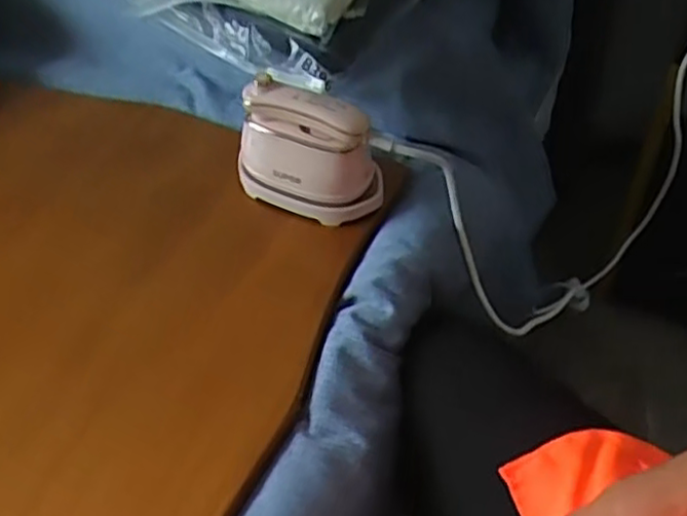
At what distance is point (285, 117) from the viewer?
0.69 m

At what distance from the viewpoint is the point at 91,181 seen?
0.77 metres

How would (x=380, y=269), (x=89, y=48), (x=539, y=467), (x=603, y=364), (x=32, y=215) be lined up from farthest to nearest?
1. (x=603, y=364)
2. (x=89, y=48)
3. (x=32, y=215)
4. (x=380, y=269)
5. (x=539, y=467)

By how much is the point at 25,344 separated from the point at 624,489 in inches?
19.87

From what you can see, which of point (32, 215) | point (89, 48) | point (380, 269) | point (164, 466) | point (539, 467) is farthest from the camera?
point (89, 48)

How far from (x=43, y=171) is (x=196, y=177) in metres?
0.17

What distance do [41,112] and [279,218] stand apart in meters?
0.33

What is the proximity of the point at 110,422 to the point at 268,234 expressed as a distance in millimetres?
238

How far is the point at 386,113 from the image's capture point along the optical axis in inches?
30.74

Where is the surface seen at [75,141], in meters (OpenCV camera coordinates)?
(-0.295, -0.128, 0.807)

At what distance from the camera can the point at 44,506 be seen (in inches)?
21.88

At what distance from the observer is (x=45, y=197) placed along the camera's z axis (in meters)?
0.76

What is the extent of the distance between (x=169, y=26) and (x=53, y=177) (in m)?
0.25

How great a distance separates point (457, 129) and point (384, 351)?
0.28 m

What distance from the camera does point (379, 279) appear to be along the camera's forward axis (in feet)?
2.21

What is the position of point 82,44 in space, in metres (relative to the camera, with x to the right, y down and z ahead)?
(-0.357, -0.292, 1.003)

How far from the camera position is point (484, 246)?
76.1 cm

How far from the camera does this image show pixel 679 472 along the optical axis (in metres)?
0.40

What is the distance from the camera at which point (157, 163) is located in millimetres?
778

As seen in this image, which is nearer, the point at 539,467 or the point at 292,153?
the point at 539,467

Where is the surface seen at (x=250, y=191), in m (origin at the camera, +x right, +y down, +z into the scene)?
(-0.097, -0.069, 0.762)

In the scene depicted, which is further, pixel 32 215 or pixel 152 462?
pixel 32 215
